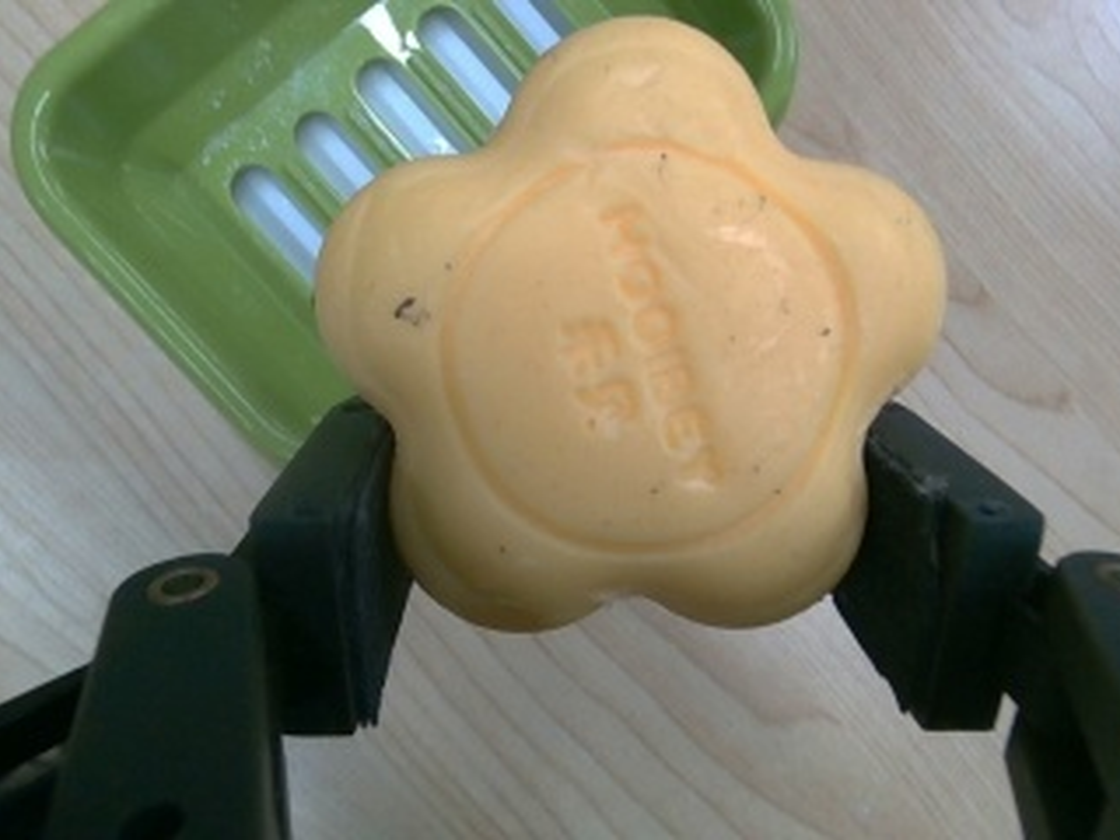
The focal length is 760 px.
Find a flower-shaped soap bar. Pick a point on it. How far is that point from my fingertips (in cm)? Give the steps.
Where the fingertips would meet: at (629, 463), depth ≈ 11.2 cm
Flower-shaped soap bar: at (628, 295), depth ≈ 6.4 cm
Ahead = object depth − fingertip depth = 6.4 − 11.2 = -4.8 cm
Right of the fingertips ≈ -0.4 cm
Down from the fingertips ≈ -1.7 cm
Total distance = √(ahead² + right² + down²) = √((-4.8)² + (-0.4)² + (-1.7)²) = 5.1 cm
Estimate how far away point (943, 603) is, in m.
0.07
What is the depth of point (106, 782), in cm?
4.7
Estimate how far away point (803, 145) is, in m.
0.18
